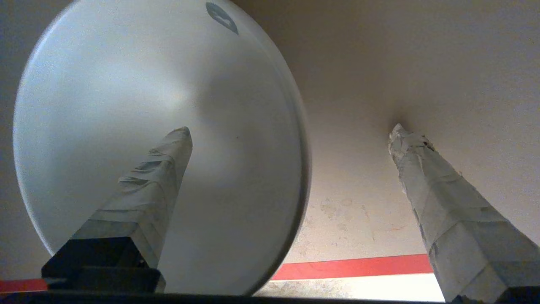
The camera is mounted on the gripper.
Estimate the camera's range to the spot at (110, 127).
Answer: around 5.0 inches
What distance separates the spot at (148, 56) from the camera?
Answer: around 4.5 inches
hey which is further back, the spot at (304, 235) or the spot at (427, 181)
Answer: the spot at (304, 235)
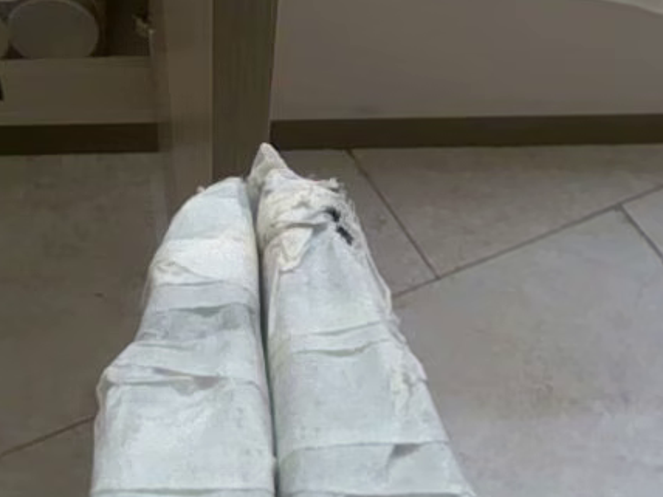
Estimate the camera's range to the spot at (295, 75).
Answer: around 34.1 inches
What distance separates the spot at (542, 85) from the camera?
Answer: around 35.6 inches
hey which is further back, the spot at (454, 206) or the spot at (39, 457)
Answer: the spot at (454, 206)
